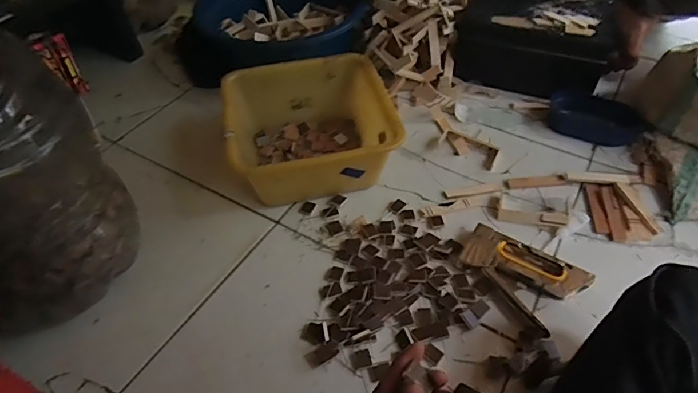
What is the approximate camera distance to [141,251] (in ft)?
2.22

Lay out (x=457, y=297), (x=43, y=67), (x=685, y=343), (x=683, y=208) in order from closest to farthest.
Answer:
(x=685, y=343) → (x=43, y=67) → (x=457, y=297) → (x=683, y=208)

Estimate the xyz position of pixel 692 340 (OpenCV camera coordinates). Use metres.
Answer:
(0.296, 0.124, 0.398)

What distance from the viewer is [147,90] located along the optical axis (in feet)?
3.22

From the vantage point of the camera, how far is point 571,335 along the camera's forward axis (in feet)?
1.97

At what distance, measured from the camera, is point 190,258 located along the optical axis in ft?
2.23

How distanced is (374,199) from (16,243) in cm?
48.5

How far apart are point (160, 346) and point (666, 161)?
32.64 inches

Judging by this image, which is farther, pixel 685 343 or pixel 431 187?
pixel 431 187

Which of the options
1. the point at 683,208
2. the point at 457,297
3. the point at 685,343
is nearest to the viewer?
the point at 685,343

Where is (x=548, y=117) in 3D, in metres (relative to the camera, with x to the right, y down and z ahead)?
(0.379, -0.151, 0.878)

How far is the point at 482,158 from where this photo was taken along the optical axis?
32.10 inches

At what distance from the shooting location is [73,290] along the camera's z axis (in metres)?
0.56

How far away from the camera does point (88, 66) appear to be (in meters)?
1.03

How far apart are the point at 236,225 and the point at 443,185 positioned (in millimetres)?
350

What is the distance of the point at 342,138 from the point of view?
0.85 metres

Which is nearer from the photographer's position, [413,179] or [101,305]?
[101,305]

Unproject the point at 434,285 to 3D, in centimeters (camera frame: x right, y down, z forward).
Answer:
(11.9, 12.4, 64.1)

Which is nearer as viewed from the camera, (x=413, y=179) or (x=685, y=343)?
(x=685, y=343)

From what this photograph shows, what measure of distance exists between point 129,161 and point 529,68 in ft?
2.55

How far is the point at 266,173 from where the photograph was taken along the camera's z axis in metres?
0.68

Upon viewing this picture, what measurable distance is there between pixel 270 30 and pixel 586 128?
0.66 metres

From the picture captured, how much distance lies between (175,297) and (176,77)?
55.7cm
